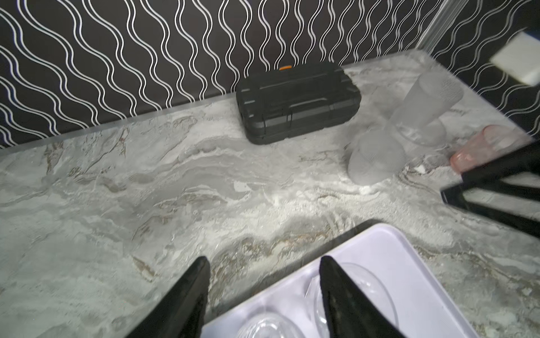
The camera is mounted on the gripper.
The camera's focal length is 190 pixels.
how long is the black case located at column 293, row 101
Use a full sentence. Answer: The object referred to as the black case located at column 293, row 101 is roughly 24.0 centimetres long.
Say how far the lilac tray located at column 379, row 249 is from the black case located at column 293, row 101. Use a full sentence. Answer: The distance separating the lilac tray located at column 379, row 249 and the black case located at column 293, row 101 is roughly 27.8 centimetres.
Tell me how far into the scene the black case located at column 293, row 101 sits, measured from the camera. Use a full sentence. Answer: In camera coordinates, the black case located at column 293, row 101 has a depth of 36.7 centimetres.
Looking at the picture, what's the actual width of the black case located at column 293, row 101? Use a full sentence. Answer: The black case located at column 293, row 101 measures 13.8 centimetres across.
